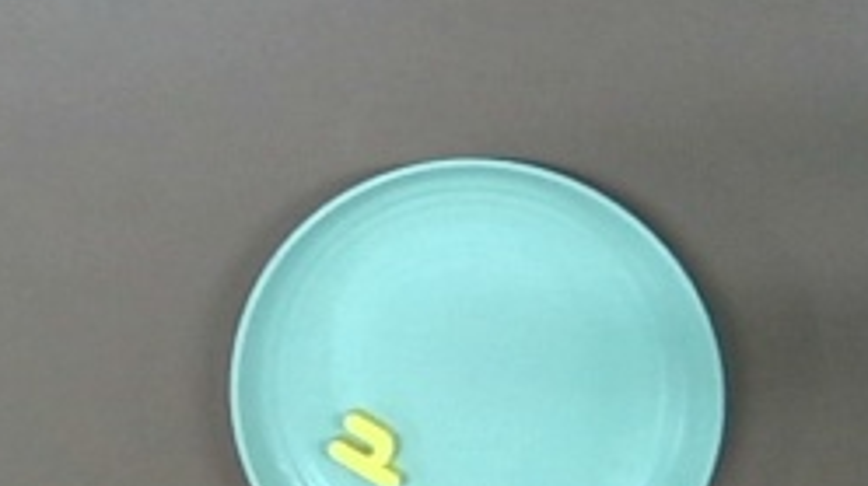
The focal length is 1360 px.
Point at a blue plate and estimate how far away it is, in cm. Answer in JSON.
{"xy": [477, 358], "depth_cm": 57.1}
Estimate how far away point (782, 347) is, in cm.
55.5
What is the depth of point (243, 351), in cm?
56.4
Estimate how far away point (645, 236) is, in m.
0.533
